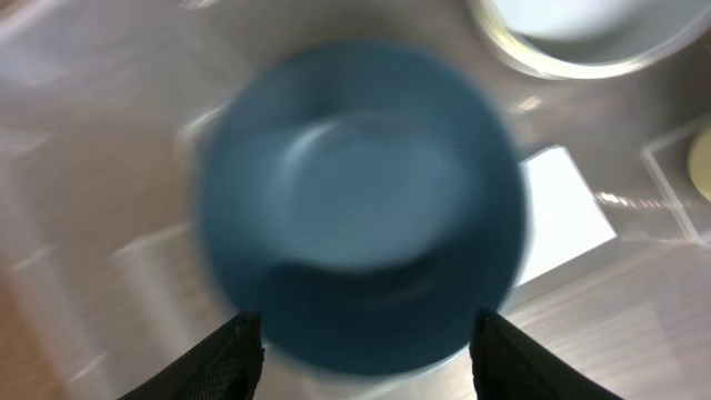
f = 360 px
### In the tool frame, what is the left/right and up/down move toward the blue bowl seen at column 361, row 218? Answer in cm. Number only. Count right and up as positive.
(0.3, -3.8)

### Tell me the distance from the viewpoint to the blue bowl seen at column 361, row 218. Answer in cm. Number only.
22.8

